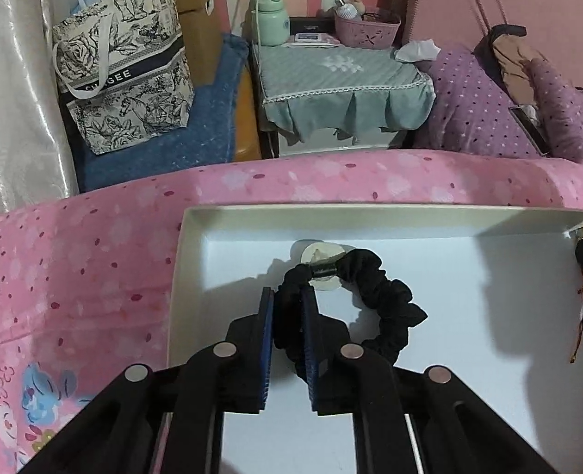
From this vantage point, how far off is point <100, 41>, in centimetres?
29.9 cm

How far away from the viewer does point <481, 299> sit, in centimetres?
13.0 cm

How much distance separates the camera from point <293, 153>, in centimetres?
80.2 cm

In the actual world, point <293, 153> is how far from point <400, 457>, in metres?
0.812 m

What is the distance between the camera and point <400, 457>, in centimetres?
4.0 cm

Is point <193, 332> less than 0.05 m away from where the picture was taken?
no

